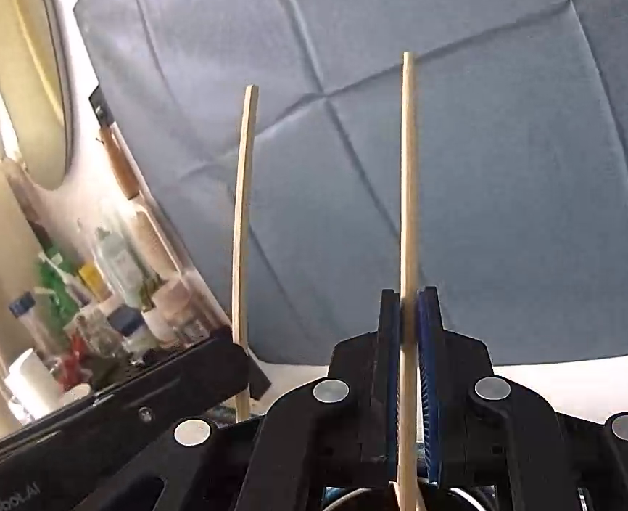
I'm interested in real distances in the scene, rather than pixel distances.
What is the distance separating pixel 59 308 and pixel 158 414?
3.565 feet

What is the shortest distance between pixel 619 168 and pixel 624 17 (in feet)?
0.341

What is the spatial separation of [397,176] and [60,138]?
0.684 meters

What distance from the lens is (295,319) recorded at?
577mm

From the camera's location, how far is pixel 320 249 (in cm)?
46.7

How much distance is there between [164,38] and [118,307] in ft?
1.769

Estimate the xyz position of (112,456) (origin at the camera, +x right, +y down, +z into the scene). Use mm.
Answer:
(-55, 54, 103)

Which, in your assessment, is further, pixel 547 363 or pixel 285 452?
pixel 547 363

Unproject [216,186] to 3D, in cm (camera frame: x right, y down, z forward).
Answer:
(-11.7, -7.9, 51.8)

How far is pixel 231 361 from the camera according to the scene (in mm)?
139

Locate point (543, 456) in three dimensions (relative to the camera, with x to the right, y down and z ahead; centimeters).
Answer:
(3.5, 3.4, 6.0)

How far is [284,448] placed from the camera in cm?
7.1

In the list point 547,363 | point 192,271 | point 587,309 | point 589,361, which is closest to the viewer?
point 587,309

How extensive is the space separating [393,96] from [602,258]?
0.205m

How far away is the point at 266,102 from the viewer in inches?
15.63

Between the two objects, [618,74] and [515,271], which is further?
[515,271]

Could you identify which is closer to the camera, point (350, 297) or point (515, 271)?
point (515, 271)

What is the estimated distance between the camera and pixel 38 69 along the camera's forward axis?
26.37 inches

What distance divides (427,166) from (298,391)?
28.3 cm

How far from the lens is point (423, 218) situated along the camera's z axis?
0.366 meters

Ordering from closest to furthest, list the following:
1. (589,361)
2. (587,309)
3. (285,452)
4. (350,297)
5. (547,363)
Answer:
(285,452)
(587,309)
(589,361)
(547,363)
(350,297)

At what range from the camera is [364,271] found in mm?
449

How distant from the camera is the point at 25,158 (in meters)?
0.953
